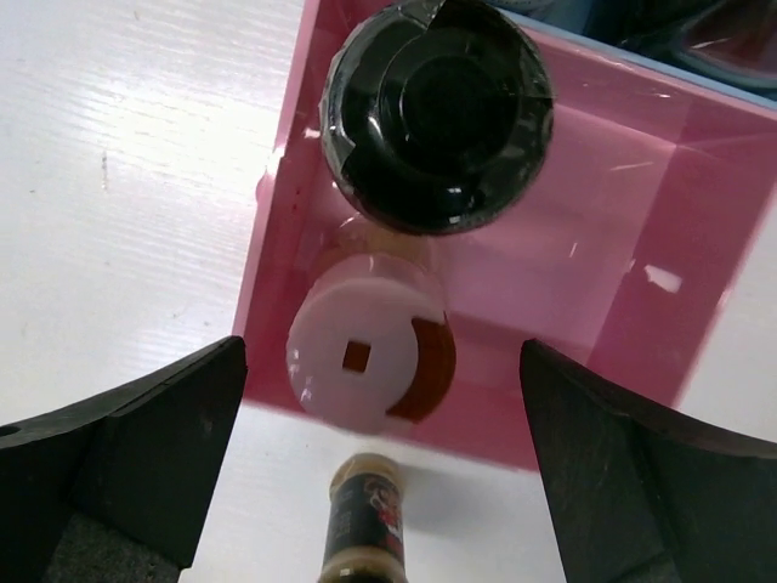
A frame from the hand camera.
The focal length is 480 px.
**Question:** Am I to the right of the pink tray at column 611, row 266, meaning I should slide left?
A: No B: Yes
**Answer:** A

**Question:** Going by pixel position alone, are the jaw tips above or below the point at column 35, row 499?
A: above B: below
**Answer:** A

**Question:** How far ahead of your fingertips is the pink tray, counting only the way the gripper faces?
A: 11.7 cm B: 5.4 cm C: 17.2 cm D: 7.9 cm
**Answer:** D

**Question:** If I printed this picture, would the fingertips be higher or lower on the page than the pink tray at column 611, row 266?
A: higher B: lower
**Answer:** B

